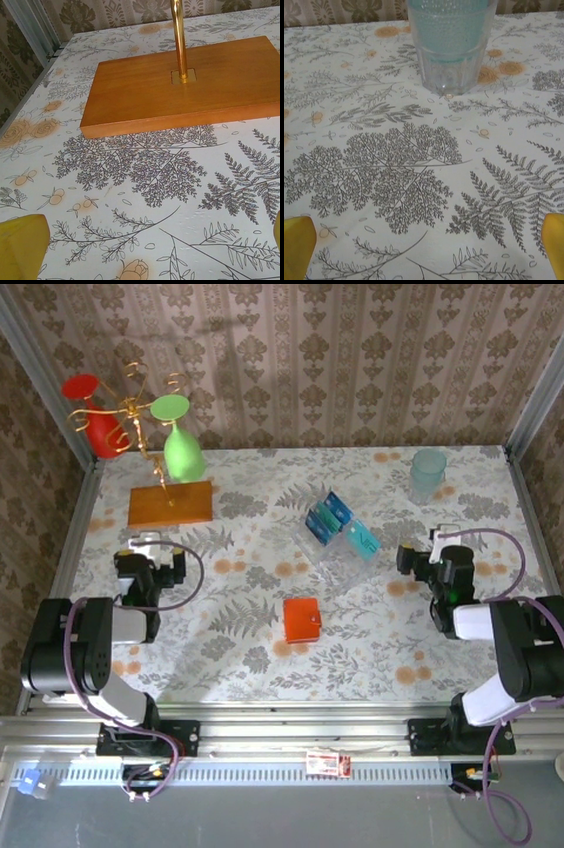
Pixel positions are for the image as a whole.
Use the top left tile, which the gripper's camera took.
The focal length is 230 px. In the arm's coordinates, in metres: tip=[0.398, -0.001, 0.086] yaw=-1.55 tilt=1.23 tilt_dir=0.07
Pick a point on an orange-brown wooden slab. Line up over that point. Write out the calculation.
Orange-brown wooden slab: pixel (192, 84)
Spot straight below the gripper: (177, 269)
Gap right in the image ~ 0.029 m
Gap up in the image ~ 0.163 m
Image right, in the arm's axes = (cos(yaw), sin(yaw)) = (cos(-1.55), sin(-1.55)) = (0.021, -1.000)
Image up, in the arm's axes = (-sin(yaw), cos(yaw)) = (1.000, 0.021)
Move = gap right * image right + gap up * image up = 0.029 * (0.021, -1.000) + 0.163 * (1.000, 0.021) = (0.164, -0.026) m
New position = tip + move = (0.398, -0.001) + (0.164, -0.026) = (0.562, -0.027) m
Distance to move = sqrt(0.164**2 + (-0.026)**2) = 0.166 m
Lined up to begin with (within 0.02 m)? 0.166 >= 0.02, so no
